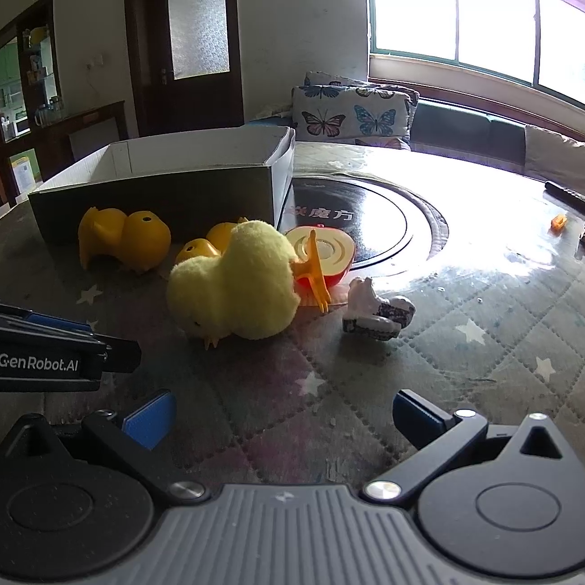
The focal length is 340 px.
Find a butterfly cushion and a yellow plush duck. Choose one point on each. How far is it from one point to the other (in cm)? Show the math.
Butterfly cushion: at (370, 116), depth ~ 140.1 cm
Yellow plush duck: at (240, 291), depth ~ 17.0 cm
Gap in the image plane ~ 104.3 cm
Depth gap = 140.1 - 17.0 = 123.1 cm
Total distance = sqrt(gap in the image plane**2 + depth gap**2) = sqrt(104.3**2 + 123.1**2) = 161.3 cm
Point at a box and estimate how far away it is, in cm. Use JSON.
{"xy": [200, 179], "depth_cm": 25.4}
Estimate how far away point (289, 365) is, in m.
0.187
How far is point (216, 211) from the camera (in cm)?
27.4
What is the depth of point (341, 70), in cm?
157.7
